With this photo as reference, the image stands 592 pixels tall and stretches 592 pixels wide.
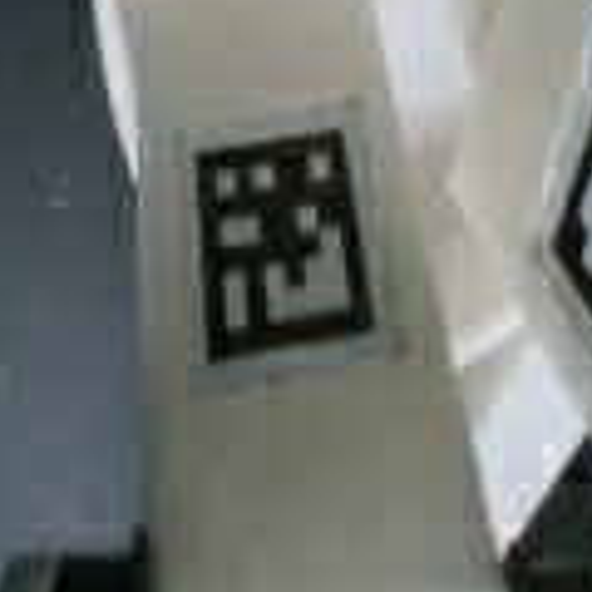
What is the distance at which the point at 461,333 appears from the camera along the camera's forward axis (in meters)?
0.152

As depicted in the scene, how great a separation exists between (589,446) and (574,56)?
0.369ft

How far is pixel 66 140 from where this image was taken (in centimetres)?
15.4

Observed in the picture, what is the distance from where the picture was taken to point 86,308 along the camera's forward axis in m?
0.168

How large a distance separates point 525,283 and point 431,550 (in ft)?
0.162

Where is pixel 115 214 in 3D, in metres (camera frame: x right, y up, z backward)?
(-0.038, 0.010, -0.162)

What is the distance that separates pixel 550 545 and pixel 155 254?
16.3 centimetres

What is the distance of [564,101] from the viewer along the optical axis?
11.1 cm

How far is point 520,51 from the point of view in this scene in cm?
11.8

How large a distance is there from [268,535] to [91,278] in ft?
0.339

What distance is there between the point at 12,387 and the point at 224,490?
0.368 feet

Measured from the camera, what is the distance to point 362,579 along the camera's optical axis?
71 millimetres

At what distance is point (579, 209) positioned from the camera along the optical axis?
0.108 m

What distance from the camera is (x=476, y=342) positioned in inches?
5.97

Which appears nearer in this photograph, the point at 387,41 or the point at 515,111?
the point at 515,111

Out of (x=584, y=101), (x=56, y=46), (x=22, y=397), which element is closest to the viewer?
(x=584, y=101)

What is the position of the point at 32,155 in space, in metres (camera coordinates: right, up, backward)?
(-0.053, 0.016, -0.154)

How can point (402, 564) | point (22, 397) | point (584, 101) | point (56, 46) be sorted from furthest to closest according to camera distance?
point (22, 397) → point (56, 46) → point (584, 101) → point (402, 564)

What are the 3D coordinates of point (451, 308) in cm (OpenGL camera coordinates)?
(3.0, -0.1, -15.3)

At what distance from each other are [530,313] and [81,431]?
0.346 feet

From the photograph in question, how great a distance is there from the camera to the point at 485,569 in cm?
7.3

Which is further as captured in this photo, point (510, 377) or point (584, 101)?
point (510, 377)

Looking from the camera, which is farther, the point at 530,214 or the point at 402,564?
the point at 530,214
